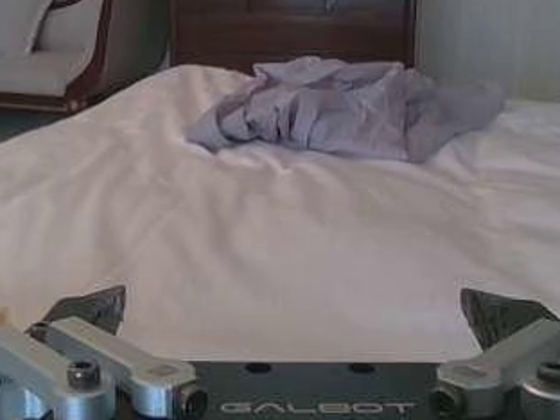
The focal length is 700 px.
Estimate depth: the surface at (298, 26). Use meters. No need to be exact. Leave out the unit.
3.1
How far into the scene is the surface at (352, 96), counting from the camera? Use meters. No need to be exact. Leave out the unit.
1.2
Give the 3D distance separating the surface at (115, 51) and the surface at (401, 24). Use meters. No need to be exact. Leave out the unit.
1.3
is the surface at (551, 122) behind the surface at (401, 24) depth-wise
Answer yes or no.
No.
